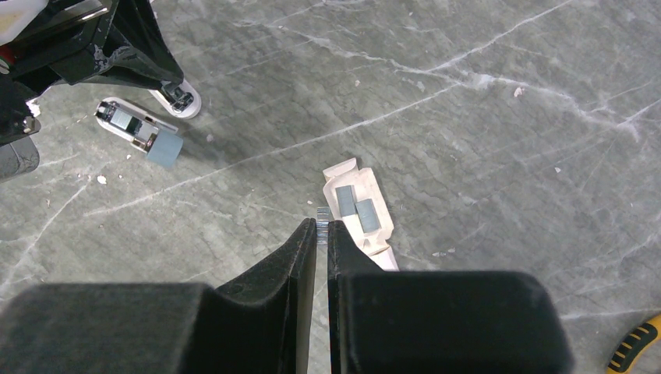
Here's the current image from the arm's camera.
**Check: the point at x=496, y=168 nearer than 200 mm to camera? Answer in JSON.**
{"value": false}

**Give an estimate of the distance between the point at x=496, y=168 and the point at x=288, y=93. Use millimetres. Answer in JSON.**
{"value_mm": 190}

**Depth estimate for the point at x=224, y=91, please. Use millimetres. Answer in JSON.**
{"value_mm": 280}

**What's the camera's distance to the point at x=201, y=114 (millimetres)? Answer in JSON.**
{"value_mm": 280}

